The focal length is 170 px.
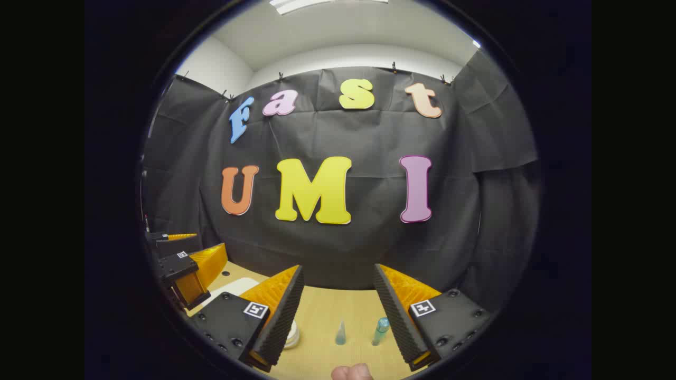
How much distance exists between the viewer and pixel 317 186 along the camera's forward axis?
0.76 metres

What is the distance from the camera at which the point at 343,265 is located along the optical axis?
2.409 feet

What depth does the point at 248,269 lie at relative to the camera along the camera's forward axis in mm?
900

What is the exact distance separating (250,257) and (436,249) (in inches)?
39.06

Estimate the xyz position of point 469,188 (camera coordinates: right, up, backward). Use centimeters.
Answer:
(69.6, 10.3, -68.6)

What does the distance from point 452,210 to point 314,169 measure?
0.69 metres

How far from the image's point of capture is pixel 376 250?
0.70 meters

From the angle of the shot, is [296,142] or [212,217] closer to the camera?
[296,142]

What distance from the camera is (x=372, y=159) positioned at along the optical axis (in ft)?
2.32

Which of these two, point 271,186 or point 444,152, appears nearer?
point 444,152

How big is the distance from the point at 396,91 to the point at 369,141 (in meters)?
0.41

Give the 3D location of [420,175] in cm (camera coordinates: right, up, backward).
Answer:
(37.2, 14.8, -66.9)

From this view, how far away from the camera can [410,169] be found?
0.68 m

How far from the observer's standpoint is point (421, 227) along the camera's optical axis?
0.69 meters

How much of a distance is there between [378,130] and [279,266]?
2.969ft

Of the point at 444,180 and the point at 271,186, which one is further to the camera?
the point at 271,186

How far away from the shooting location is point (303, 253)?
30.41 inches
